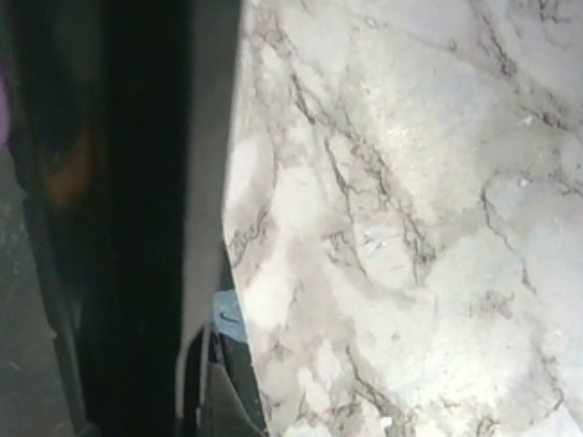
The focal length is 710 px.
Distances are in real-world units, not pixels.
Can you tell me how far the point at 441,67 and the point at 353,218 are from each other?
0.283 ft

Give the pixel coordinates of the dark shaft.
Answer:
(146, 119)

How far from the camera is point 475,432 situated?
356 mm

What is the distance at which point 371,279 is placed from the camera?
0.379 metres

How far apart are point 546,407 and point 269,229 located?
0.557 ft

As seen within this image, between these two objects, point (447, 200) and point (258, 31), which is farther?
point (258, 31)

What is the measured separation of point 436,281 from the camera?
0.364 metres

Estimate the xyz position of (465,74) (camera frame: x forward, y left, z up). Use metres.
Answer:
(0.357, -0.082, 0.068)

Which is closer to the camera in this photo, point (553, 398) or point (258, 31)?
point (553, 398)

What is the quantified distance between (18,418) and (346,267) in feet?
0.927

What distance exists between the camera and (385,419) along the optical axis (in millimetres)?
376

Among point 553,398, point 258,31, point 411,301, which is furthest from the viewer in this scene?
point 258,31

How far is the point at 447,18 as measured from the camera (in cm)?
36.1

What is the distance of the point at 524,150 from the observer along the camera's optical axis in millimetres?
346

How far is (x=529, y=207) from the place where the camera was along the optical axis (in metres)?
0.345

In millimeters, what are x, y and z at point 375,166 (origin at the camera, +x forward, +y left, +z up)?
(377, -42, 26)

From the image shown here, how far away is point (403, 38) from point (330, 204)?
0.298 feet

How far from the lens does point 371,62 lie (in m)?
0.378
